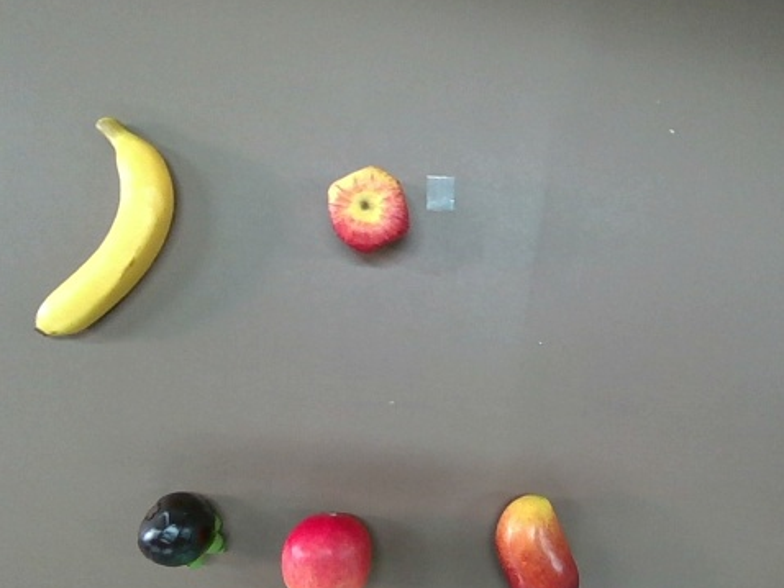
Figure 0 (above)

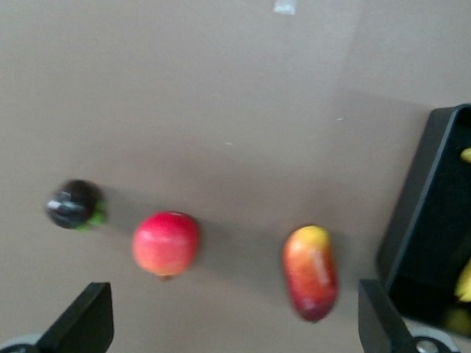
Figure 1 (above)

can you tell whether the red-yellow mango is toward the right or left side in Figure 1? right
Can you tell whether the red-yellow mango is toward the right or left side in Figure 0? right
